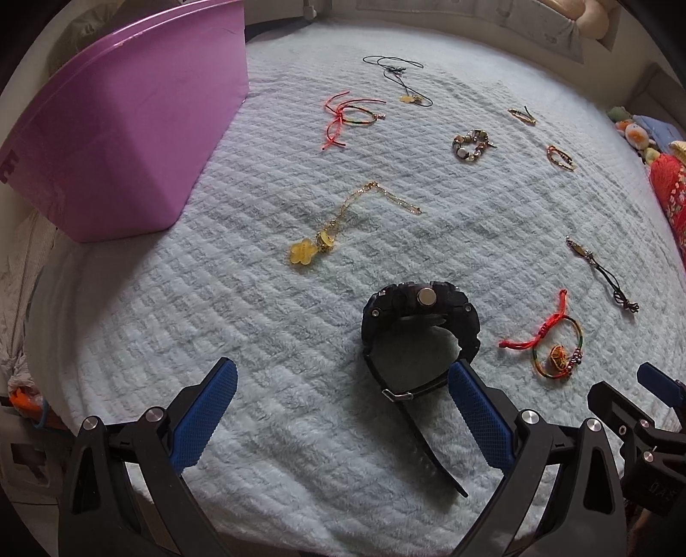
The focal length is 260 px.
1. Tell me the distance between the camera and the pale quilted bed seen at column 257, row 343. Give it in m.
0.157 m
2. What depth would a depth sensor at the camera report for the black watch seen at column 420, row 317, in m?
0.131 m
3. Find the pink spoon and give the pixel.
no pink spoon visible
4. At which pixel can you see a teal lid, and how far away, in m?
not in the image
